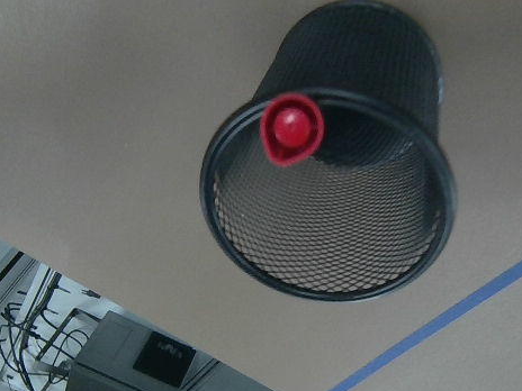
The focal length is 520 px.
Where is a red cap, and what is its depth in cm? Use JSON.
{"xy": [293, 121], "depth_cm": 15.7}
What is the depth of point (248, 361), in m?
0.42
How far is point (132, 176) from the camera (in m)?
0.32
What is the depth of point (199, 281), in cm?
36.8
